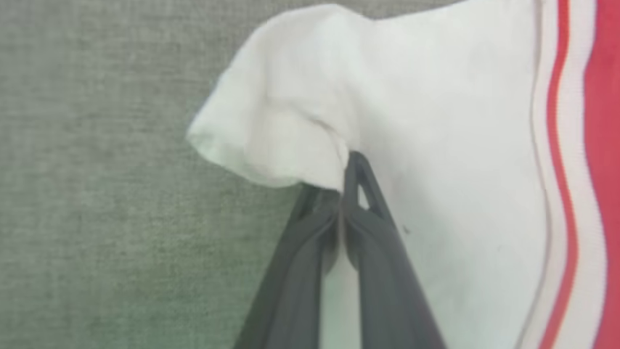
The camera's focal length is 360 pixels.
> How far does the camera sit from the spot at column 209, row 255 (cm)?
Roughly 11.8 centimeters from the viewpoint.
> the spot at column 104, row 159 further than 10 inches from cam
no
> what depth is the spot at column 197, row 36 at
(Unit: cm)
The depth is 11.4 centimeters.
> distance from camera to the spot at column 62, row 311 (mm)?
117 millimeters or so.
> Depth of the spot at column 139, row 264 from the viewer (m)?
The camera is 0.117 meters from the spot at column 139, row 264.
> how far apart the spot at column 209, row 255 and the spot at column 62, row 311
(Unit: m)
The distance is about 0.045 meters.
